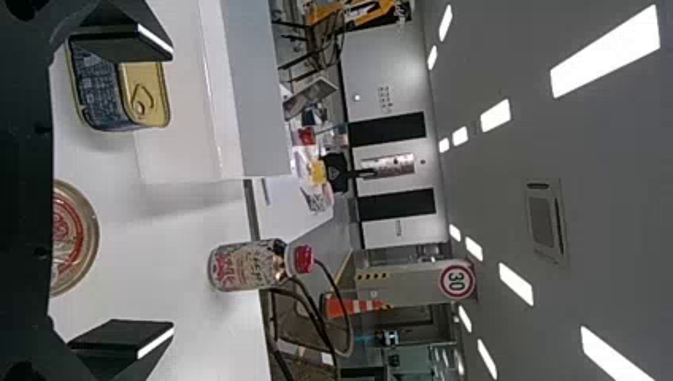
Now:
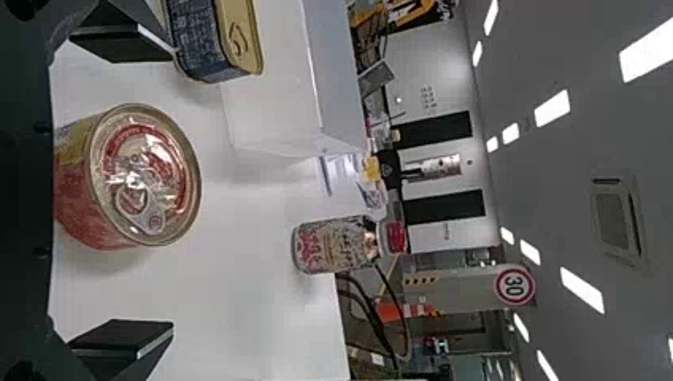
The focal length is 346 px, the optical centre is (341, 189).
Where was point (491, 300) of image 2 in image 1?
[436, 295]
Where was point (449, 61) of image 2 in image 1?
[406, 63]
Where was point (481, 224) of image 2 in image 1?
[432, 221]
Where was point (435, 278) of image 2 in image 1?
[386, 274]
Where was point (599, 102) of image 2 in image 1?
[534, 113]
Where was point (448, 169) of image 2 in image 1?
[402, 167]
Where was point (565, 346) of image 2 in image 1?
[501, 336]
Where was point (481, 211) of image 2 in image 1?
[432, 209]
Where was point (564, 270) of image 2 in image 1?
[502, 266]
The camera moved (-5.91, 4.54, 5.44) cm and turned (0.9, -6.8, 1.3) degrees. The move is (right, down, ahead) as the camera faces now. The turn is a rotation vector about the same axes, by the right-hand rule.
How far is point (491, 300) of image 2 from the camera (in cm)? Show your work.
In image 1: (436, 295)
Lens distortion: small
Corrected for the turn = (436, 295) rotated by (-0.9, 6.8, -1.3) degrees = (485, 303)
Parallax in x = 485 - 491 = -6 px, too small to triangulate
Depth by eye ~ 463.3 cm
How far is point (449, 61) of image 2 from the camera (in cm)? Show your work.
In image 1: (406, 63)
Lens distortion: small
Corrected for the turn = (406, 63) rotated by (-0.9, 6.8, -1.3) degrees = (446, 64)
Parallax in x = 446 - 449 = -3 px, too small to triangulate
Depth by eye ~ 780.0 cm
